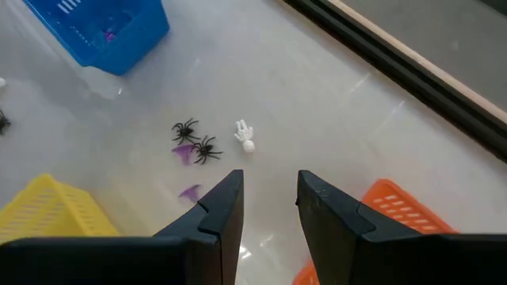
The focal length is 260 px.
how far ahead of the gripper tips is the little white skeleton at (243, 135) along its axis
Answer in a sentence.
The fingertips would come level with the little white skeleton at (243, 135) after a forward move of 6.3 inches.
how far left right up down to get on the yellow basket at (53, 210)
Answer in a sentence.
The gripper is lined up with the yellow basket at (53, 210) once it moves 8.6 inches left and 4.2 inches down.
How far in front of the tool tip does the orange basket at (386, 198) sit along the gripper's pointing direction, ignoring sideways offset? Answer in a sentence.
The orange basket at (386, 198) lies ahead of the gripper tips, along the gripper axis, by 3.6 inches.
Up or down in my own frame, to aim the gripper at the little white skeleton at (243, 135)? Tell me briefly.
Shift down.
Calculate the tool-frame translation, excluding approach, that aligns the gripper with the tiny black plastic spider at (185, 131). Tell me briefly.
Move 3.4 inches left and 1.4 inches down.
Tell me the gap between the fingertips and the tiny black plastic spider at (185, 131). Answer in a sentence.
The tiny black plastic spider at (185, 131) is located 7.9 inches from the end effector's fingertips.
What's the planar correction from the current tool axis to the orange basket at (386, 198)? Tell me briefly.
Go 4.1 inches right and 2.6 inches down.
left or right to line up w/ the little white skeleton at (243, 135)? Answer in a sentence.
The little white skeleton at (243, 135) is positioned to the gripper's left.
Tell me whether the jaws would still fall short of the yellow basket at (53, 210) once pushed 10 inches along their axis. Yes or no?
no
